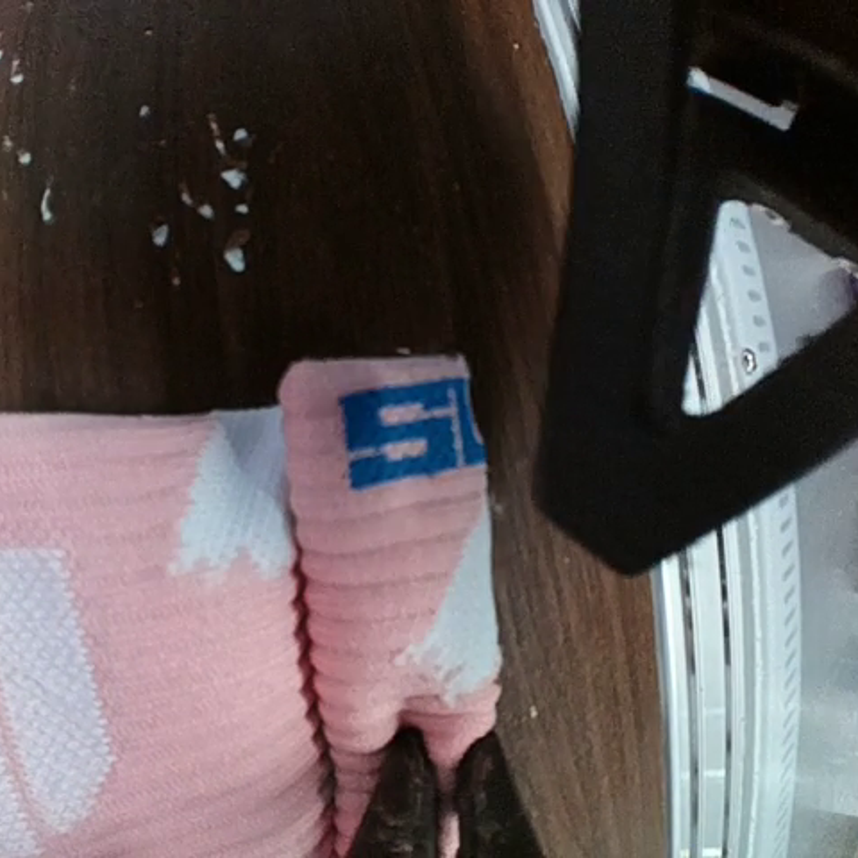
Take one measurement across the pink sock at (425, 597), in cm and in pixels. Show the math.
Real size: about 2.5 cm
Opposite edges: (308, 610), (490, 591)
Size in the image = sqrt((490 - 308)^2 + (610 - 591)^2) = 183 px
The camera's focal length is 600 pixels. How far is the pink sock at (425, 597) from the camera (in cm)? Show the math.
Distance = focal length * real size / size in the image = 600 * 2.5 / 183 = 8.2 cm
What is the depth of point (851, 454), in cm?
34.3
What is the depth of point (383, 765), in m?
0.081
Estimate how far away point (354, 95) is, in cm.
10.7
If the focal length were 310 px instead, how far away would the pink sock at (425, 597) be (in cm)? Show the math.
Distance = focal length * real size / size in the image = 310 * 2.5 / 183 = 4.2 cm
